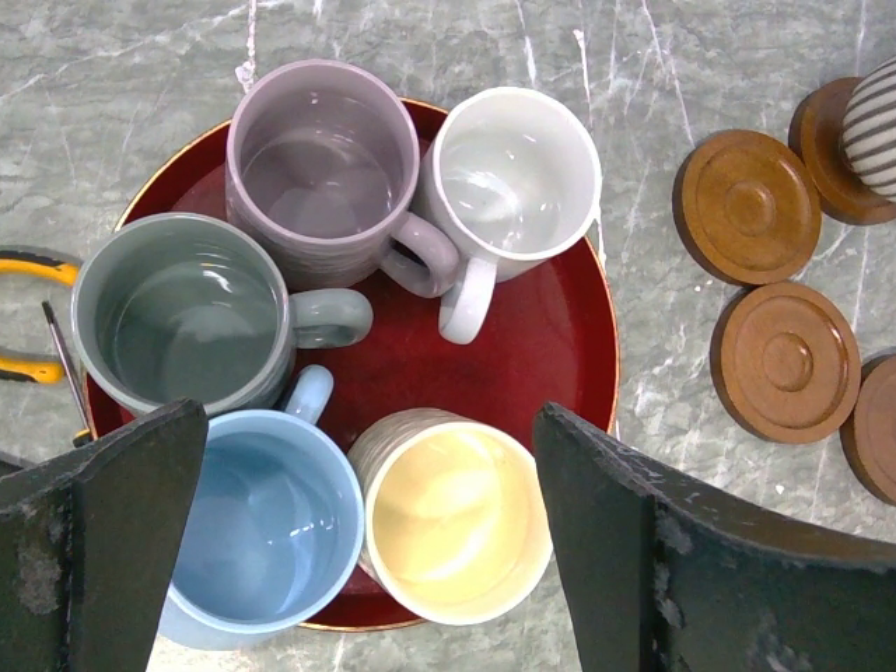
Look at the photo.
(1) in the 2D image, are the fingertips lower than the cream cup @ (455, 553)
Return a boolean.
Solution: False.
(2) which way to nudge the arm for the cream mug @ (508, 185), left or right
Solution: Right.
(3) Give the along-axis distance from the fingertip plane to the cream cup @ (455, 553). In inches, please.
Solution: 1.6 inches.
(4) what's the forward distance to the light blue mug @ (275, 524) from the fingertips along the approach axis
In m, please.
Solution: 0.047 meters.
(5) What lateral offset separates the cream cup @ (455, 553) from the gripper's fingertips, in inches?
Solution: Right 1.7 inches.
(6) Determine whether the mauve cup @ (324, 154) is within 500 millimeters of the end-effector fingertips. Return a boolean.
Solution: True
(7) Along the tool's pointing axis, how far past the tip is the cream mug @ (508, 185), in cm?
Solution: 22.2 centimeters.
